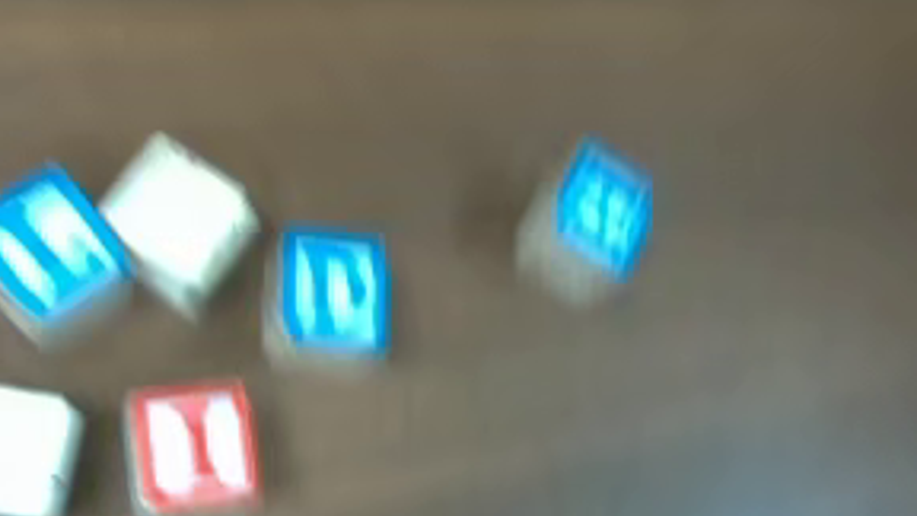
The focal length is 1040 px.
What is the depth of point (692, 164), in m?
0.392
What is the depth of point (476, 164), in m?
0.361
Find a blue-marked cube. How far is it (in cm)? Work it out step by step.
Pixel: (42, 246)
Edges: (5, 192), (88, 317)
Span in pixels = sqrt((88 - 5)**2 + (317 - 192)**2) = 150 px
Real span ~ 3.9 cm
Distance = focal length * real span / span in pixels = 1040 * 3.9 / 150 = 27.0 cm
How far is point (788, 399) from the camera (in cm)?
37.3
